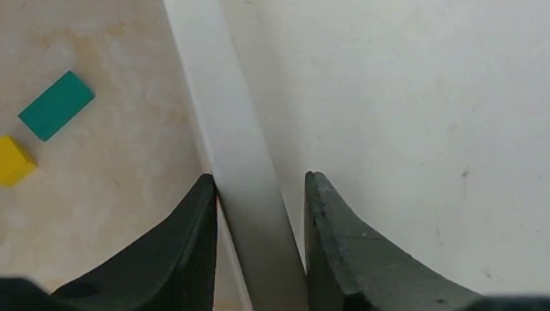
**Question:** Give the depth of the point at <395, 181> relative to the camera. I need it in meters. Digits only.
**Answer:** 0.163

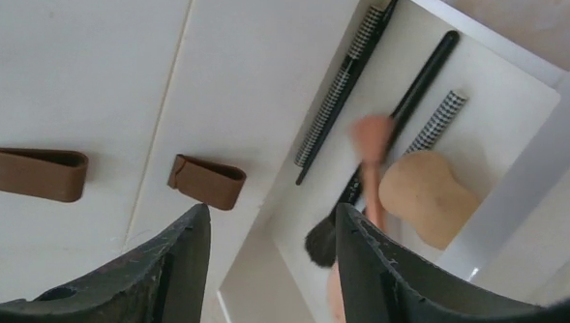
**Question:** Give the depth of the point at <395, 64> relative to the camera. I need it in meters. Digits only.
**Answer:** 0.258

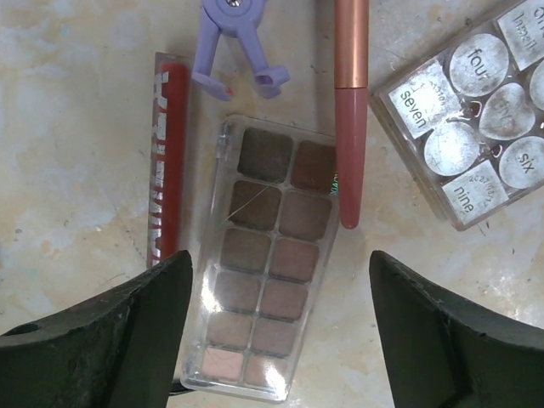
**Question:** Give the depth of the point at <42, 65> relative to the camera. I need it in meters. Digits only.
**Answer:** 0.141

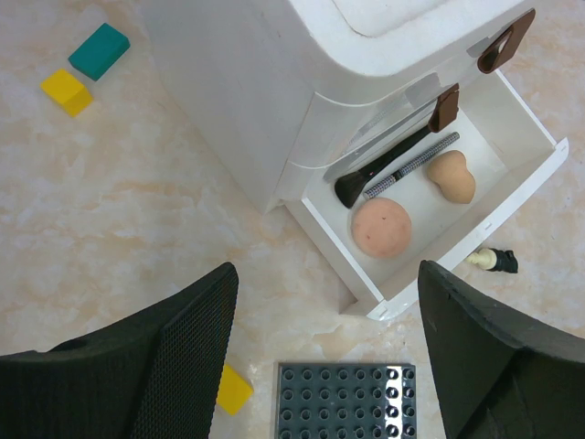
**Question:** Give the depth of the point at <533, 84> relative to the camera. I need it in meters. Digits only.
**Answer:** 0.463

